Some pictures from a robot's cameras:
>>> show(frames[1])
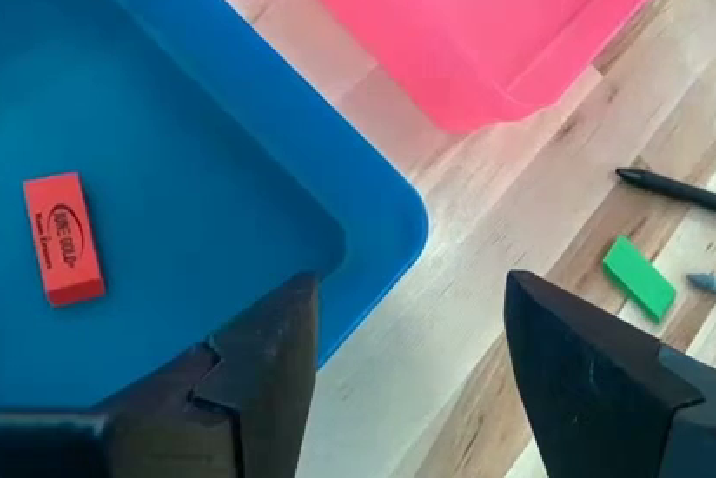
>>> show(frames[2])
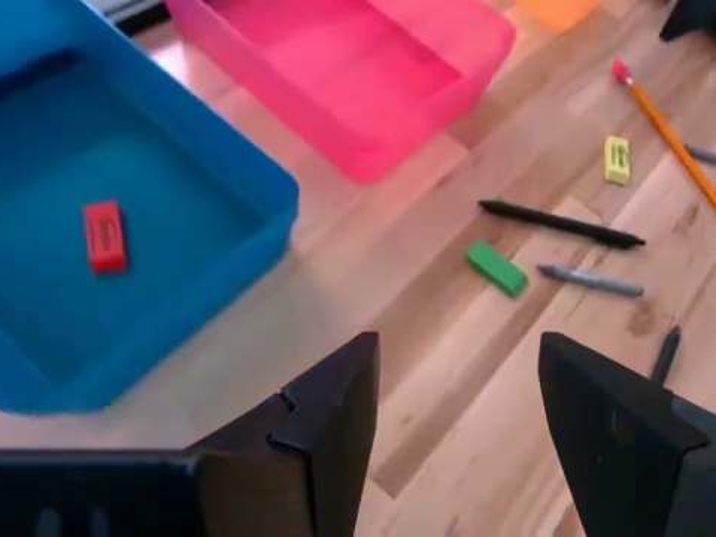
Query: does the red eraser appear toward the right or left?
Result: left
